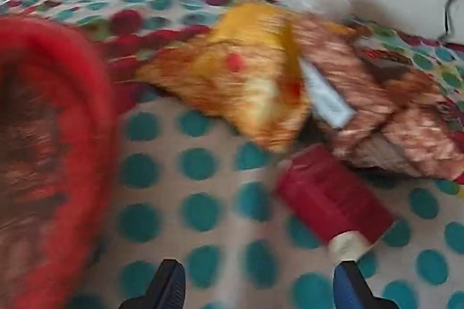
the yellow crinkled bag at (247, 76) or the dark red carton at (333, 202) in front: dark red carton
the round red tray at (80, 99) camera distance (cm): 22.4
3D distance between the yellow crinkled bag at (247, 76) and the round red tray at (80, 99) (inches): 4.7
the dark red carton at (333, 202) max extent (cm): 6.0
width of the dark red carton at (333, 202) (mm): 38
